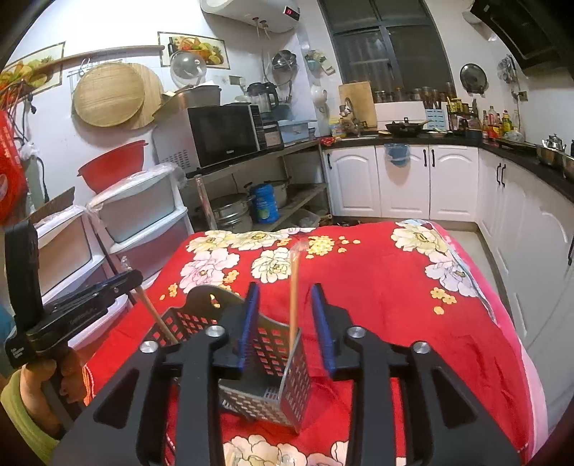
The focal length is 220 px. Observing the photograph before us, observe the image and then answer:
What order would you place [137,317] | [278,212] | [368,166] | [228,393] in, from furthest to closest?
1. [368,166]
2. [278,212]
3. [137,317]
4. [228,393]

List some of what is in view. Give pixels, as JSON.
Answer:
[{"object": "yellow-green sleeve", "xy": [22, 419]}]

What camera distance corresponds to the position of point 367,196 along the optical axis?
166.1 centimetres

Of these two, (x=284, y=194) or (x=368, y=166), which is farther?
(x=368, y=166)

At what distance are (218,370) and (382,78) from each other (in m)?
2.469

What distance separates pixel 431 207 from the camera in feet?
4.630

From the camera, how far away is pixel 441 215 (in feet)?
4.580

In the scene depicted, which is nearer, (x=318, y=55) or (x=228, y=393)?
(x=228, y=393)

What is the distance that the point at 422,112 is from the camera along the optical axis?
1484 millimetres

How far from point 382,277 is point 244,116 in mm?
954

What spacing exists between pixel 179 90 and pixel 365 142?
128.7 cm

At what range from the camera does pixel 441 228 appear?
486 millimetres

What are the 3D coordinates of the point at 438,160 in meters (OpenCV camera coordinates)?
(1.086, -0.535, 1.217)

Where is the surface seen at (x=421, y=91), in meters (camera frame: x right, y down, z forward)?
(1.268, -1.339, 1.423)

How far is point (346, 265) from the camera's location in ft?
1.419

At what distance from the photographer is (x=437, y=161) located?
1.224 metres

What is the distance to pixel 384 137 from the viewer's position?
1.416 m

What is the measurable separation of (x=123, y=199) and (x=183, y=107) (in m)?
0.443
